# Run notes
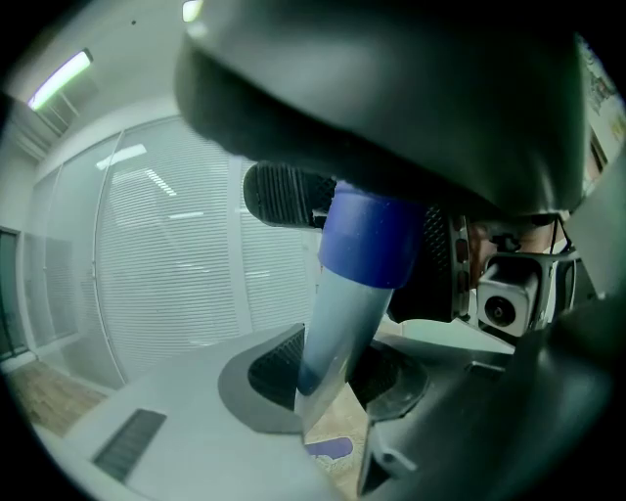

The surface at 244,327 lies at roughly 83.1 cm from the camera.
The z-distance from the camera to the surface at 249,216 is 90.4 cm.
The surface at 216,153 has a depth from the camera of 83.6 cm.
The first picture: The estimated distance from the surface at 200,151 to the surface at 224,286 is 99.3 cm.
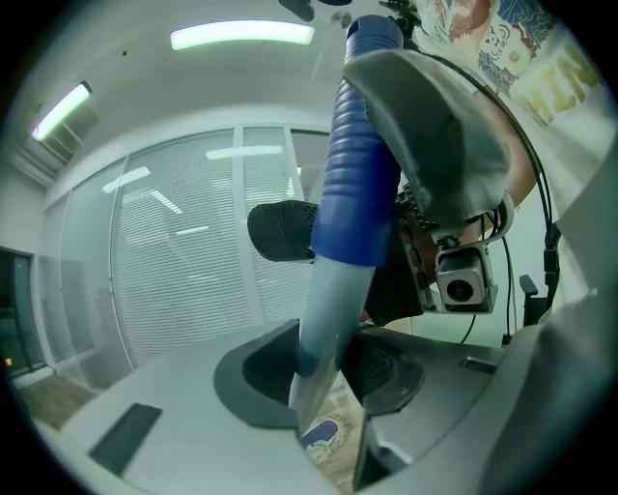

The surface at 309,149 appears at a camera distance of 133.0 cm.
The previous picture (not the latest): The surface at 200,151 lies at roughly 79.7 cm from the camera.
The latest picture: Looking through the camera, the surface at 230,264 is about 90.8 cm away.
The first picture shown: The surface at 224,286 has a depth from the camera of 81.2 cm.
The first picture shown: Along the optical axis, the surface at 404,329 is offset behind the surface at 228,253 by 51.7 cm.
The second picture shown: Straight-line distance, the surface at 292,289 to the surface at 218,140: 144.4 cm.
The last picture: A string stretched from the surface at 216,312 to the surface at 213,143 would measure 139.5 cm.
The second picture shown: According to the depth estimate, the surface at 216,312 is 82.8 cm from the camera.
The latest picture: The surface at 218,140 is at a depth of 100.4 cm.
